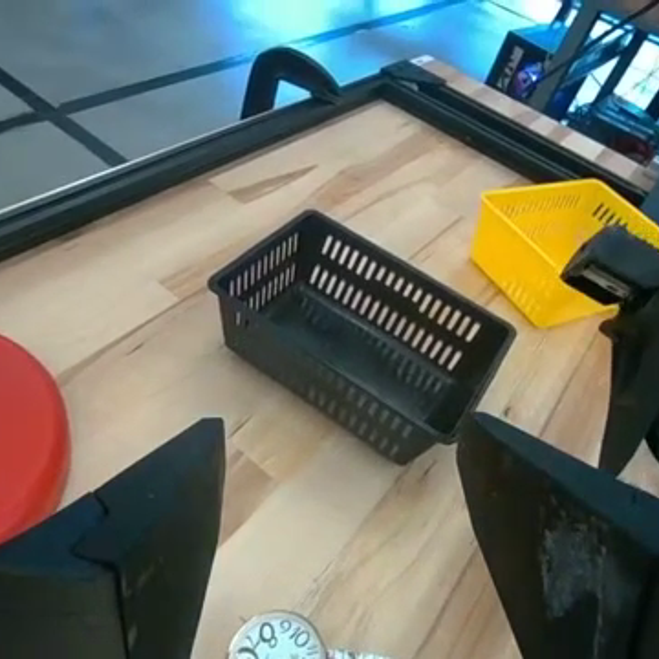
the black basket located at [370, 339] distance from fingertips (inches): 11.5
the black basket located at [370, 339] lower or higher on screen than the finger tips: higher
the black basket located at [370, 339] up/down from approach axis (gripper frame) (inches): down by 3.3
